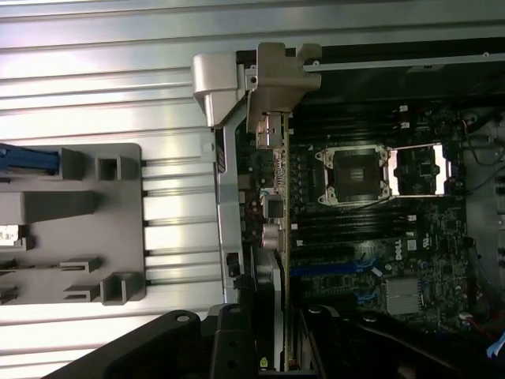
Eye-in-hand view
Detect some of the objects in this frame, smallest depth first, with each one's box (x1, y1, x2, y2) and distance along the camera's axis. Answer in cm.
- blue plastic part: [0, 144, 60, 174], 30.0 cm
- blue plastic part: [355, 288, 379, 304], 39.0 cm
- open computer chassis: [193, 43, 505, 370], 39.6 cm
- green computer motherboard: [237, 104, 477, 332], 39.7 cm
- blue plastic part: [290, 258, 376, 277], 39.7 cm
- gray plastic tray: [0, 144, 146, 305], 40.8 cm

